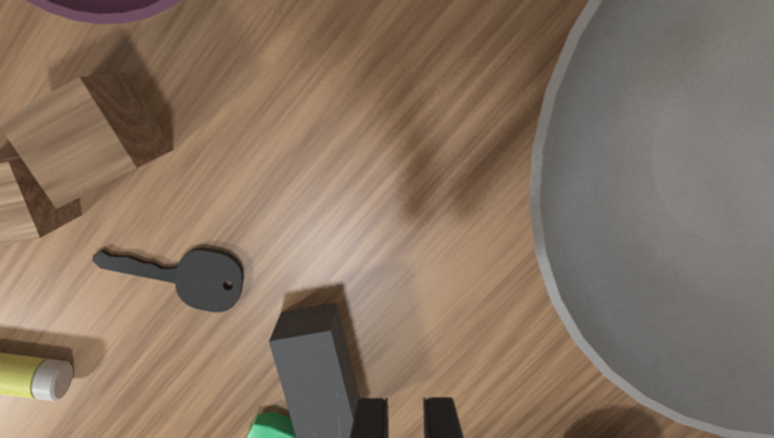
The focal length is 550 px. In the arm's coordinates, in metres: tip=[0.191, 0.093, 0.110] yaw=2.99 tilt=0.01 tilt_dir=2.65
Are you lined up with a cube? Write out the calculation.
Cube: pixel (85, 135)
Where the gripper would land: (400, 287)
Error right in the image ≈ -0.095 m
Error up in the image ≈ 0.066 m
Image right, in the arm's axes = (cos(yaw), sin(yaw)) = (cos(2.99), sin(2.99)) = (-0.989, 0.151)
Image up, in the arm's axes = (-sin(yaw), cos(yaw)) = (-0.151, -0.989)
Move = error right · image right + error up · image up = -0.095 · (-0.989, 0.151) + 0.066 · (-0.151, -0.989) = (0.084, -0.080) m
Goal = tip + move = (0.191, 0.093) + (0.084, -0.080) = (0.275, 0.013) m
Distance to move = √(0.084² + (-0.080)²) = 0.116 m
Lined up (within 0.02 m)? 0.116 ≥ 0.02, so no
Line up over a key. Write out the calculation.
Key: pixel (189, 276)
Where the gripper would land: (400, 287)
Error right in the image ≈ -0.081 m
Error up in the image ≈ 0.007 m
Image right, in the arm's axes = (cos(yaw), sin(yaw)) = (cos(2.99), sin(2.99)) = (-0.989, 0.151)
Image up, in the arm's axes = (-sin(yaw), cos(yaw)) = (-0.151, -0.989)
Move = error right · image right + error up · image up = -0.081 · (-0.989, 0.151) + 0.007 · (-0.151, -0.989) = (0.079, -0.019) m
Goal = tip + move = (0.191, 0.093) + (0.079, -0.019) = (0.270, 0.074) m
Distance to move = √(0.079² + (-0.019)²) = 0.081 m
Already lined up (within 0.02 m)? 0.081 ≥ 0.02, so no
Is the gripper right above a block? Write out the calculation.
Block: pixel (315, 371)
Where the gripper would land: (400, 287)
Error right in the image ≈ -0.032 m
Error up in the image ≈ -0.023 m
Image right, in the arm's axes = (cos(yaw), sin(yaw)) = (cos(2.99), sin(2.99)) = (-0.989, 0.151)
Image up, in the arm's axes = (-sin(yaw), cos(yaw)) = (-0.151, -0.989)
Move = error right · image right + error up · image up = -0.032 · (-0.989, 0.151) + (-0.023) · (-0.151, -0.989) = (0.035, 0.018) m
Goal = tip + move = (0.191, 0.093) + (0.035, 0.018) = (0.226, 0.111) m
Distance to move = √(0.035² + 0.018²) = 0.039 m
Lined up (within 0.02 m)? 0.039 ≥ 0.02, so no
